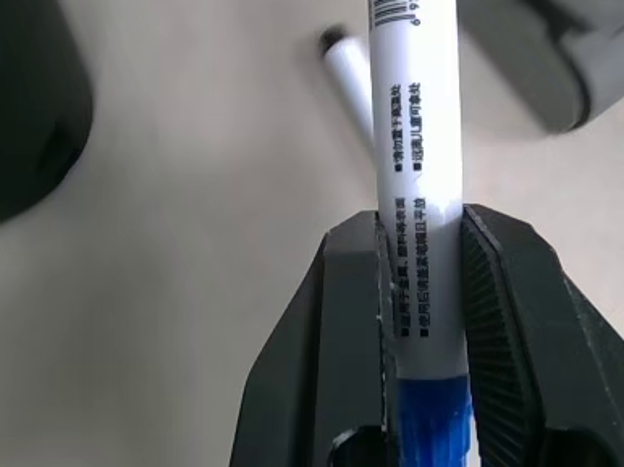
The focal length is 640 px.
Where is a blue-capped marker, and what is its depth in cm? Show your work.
Position in the image: (414, 28)
Edge pixels: (376, 174), (460, 171)
Size in pixels = √((460 - 376)² + (174 - 171)²) = 84 px
Actual size ≈ 1.3 cm
Depth = focal length × actual size / size in pixels = 640 × 1.3 / 84 = 9.9 cm
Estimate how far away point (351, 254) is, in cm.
8.3
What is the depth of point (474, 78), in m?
0.17
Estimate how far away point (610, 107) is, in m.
0.18
